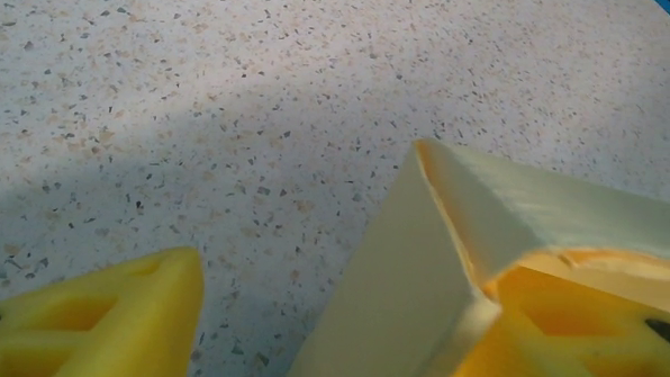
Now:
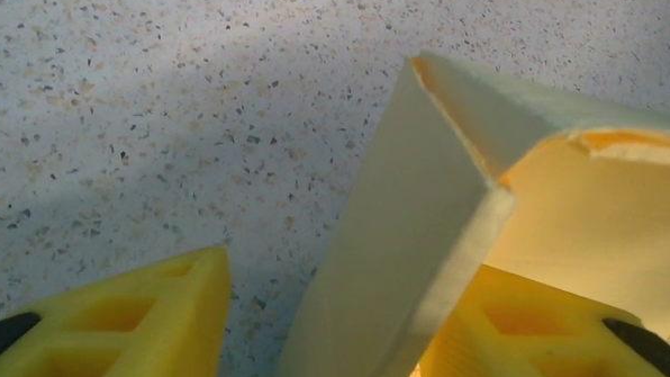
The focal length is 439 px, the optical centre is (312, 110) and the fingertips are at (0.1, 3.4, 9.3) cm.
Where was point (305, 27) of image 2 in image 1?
[318, 76]
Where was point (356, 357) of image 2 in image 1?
out of view
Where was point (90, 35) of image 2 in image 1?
[112, 82]
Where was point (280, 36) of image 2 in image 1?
[294, 85]
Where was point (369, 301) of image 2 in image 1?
out of view
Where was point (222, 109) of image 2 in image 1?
[234, 159]
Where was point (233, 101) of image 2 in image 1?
[246, 152]
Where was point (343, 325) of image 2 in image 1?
out of view
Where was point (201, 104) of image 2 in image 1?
[215, 153]
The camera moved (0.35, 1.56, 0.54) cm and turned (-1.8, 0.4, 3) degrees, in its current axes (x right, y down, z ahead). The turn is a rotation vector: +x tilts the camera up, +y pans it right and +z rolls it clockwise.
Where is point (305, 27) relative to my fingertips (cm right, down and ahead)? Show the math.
Match in image 1: (318, 76)
Lens distortion: small
Corrected for the turn = (318, 76) rotated by (1.8, -0.4, -3) degrees = (313, 62)
Parallax in y = 62 − 27 = 35 px
Pixels from centre = 62 − 110 = -48 px
Depth = (focal length × move down − pixels from centre × move ahead) / parallax = (439 × 1.56 − (-48) × 0.54) / 35 = (684.84 − (-25.92)) / 35 = 710.76 / 35 = 20.3 cm
Right of the camera = (x − centre x) × depth / focal length = (305 − 312) × 20.3 / 439 = -0.3 cm
Down from the camera = (y − centre y) × depth / focal length = (27 − 110) × 20.3 / 439 = -3.8 cm
Offset = (right, down, depth) − fingertips = (-0.3, -3.8, 20.3) − (0.1, 3.4, 9.3) = (-0.4, -7.2, 11.0) cm
Would closing now pinch that exact spot? no
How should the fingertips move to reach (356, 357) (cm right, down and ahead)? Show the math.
Match in image 1: out of view, so can't triangulate
Estimated depth ≈ 7.8 cm
Right of the camera = (x − centre x) × depth / focal length = (356 − 312) × 7.8 / 439 = 0.8 cm
Down from the camera = (y − centre y) × depth / focal length = (357 − 110) × 7.8 / 439 = 4.4 cm
Offset = (right, down, depth) − fingertips = (0.8, 4.4, 7.8) − (0.1, 3.4, 9.3) = (0.7, 1.0, -1.5) cm
Would closing now pinch that exact spot? yes
